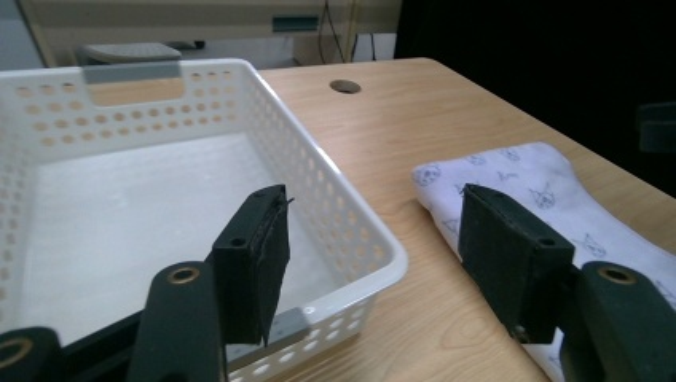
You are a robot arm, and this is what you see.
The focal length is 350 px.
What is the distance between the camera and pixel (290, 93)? 496 mm
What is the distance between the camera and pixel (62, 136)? 310 mm
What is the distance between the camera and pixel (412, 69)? 633 mm
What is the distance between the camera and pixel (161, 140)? 357 mm
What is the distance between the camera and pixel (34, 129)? 297 mm
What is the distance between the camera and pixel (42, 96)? 287 mm
